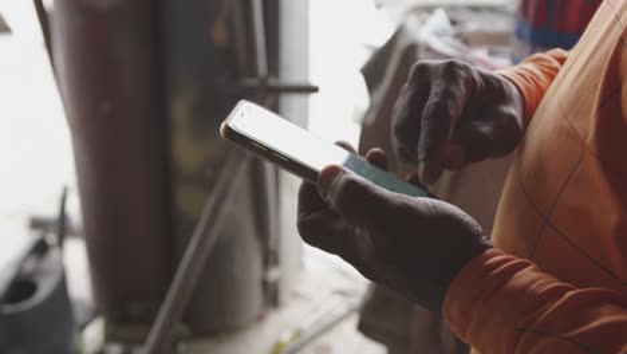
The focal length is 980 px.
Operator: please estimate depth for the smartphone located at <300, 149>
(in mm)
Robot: 639 mm
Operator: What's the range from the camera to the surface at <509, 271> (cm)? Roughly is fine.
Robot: 54 cm
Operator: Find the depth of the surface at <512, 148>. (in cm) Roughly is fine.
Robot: 65 cm
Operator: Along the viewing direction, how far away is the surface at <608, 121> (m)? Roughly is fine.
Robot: 0.54 m
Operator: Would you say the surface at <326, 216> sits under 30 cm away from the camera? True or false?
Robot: False
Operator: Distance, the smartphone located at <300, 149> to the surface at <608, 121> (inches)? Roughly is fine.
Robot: 8 in
